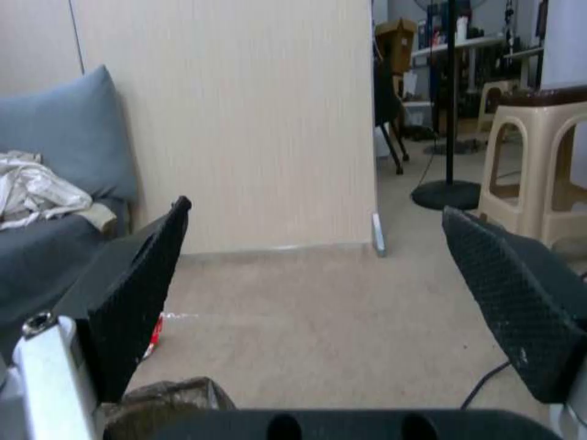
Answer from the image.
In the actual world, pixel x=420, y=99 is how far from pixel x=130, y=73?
3376 mm

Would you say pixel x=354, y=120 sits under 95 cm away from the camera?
nope

